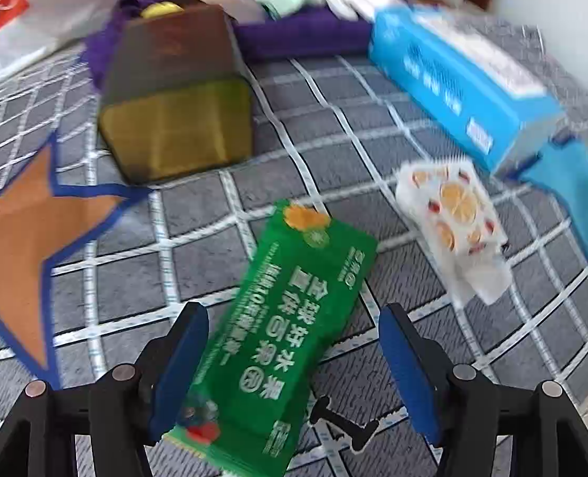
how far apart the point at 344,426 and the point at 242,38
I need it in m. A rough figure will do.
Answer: Roughly 0.27 m.
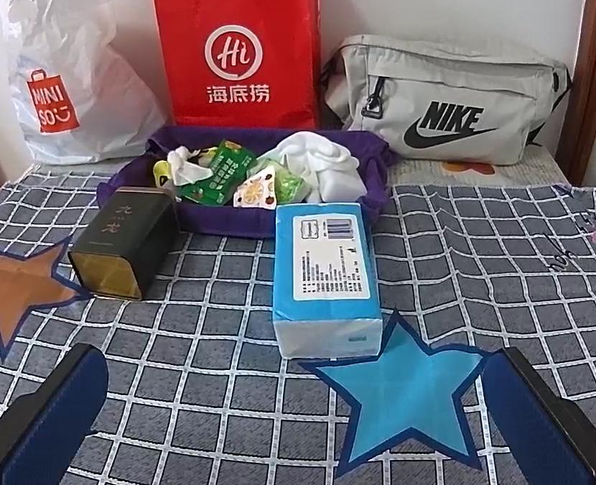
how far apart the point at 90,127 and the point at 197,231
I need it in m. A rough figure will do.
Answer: Roughly 0.26 m.
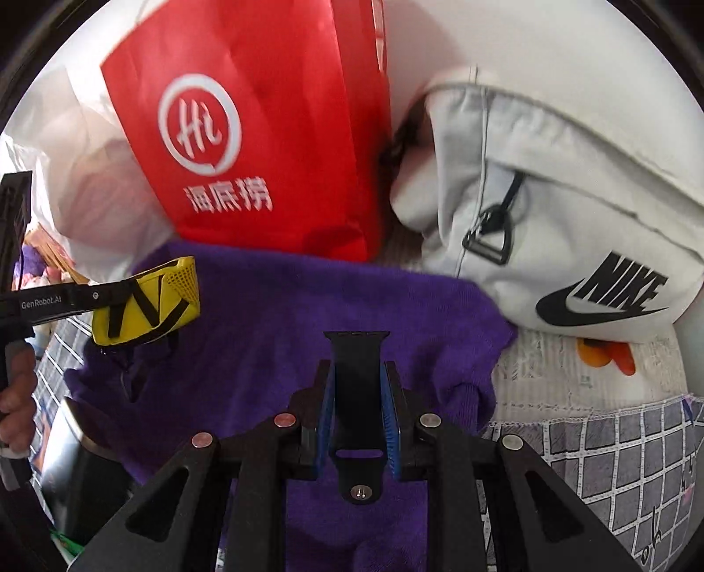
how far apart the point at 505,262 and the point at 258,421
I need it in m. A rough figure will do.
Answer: Roughly 0.20 m.
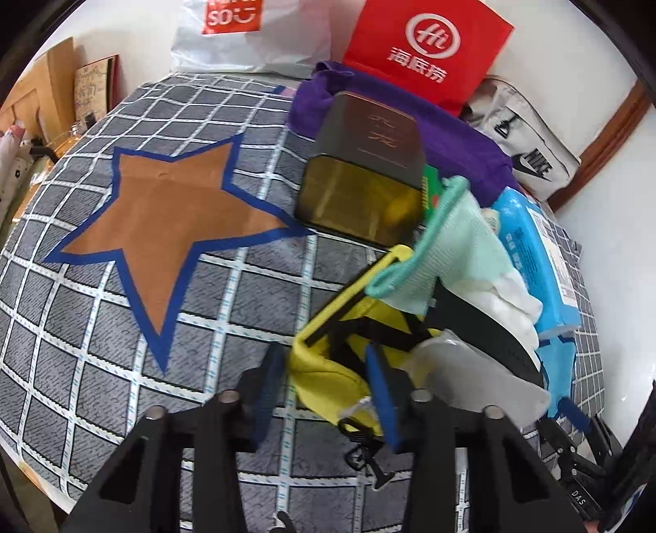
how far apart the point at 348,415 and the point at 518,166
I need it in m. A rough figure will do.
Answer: Roughly 0.55 m.
